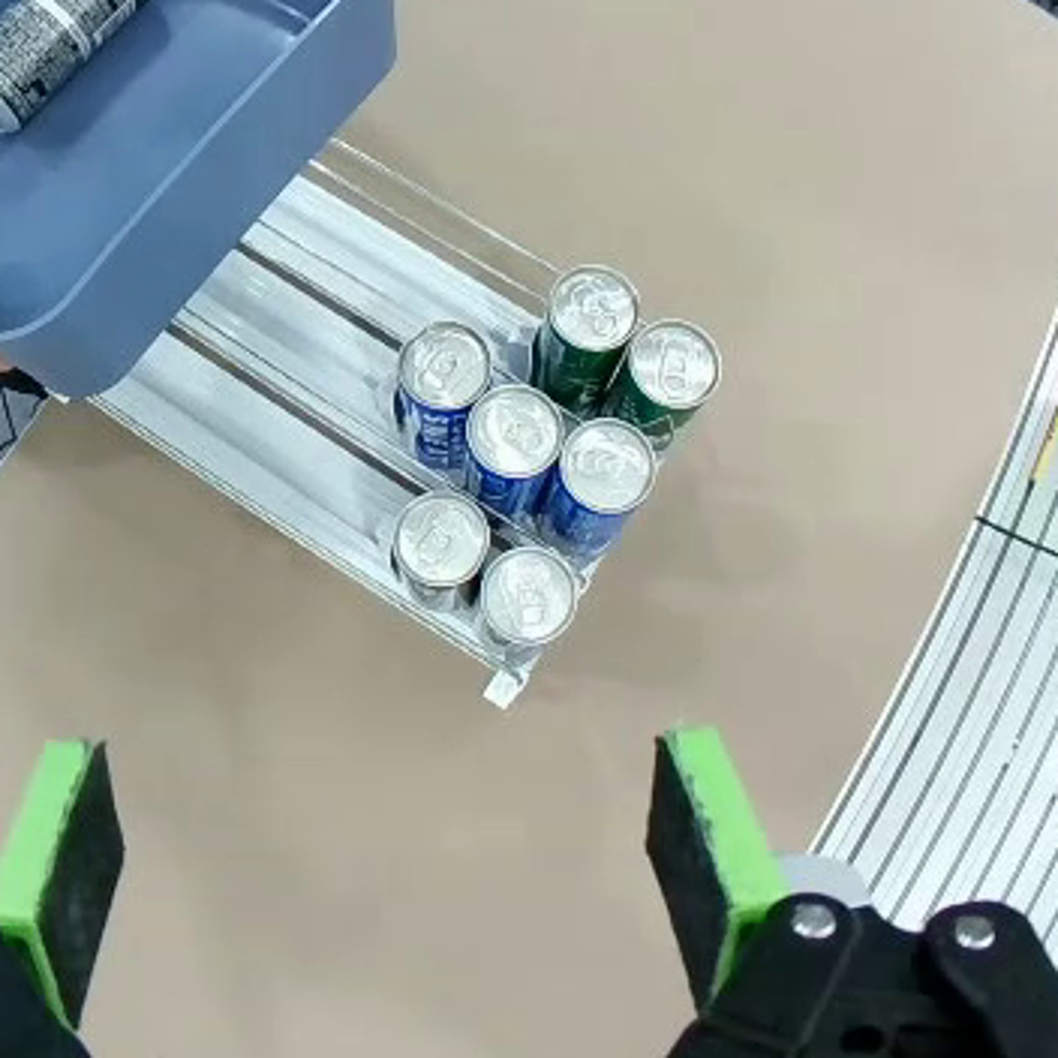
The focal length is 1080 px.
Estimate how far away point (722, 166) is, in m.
0.77
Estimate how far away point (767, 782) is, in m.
0.65
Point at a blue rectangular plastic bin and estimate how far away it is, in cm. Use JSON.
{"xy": [52, 244], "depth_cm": 53.9}
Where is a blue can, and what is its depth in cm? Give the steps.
Position in the image: (512, 425)
Edge pixels: (467, 431), (551, 465)
Span in pixels = √((551 - 467)² + (465 - 431)²) = 91 px
True span ≈ 4.7 cm
Depth = focal length × true span / span in pixels = 1080 × 4.7 / 91 = 55.8 cm
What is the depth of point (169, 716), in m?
0.67
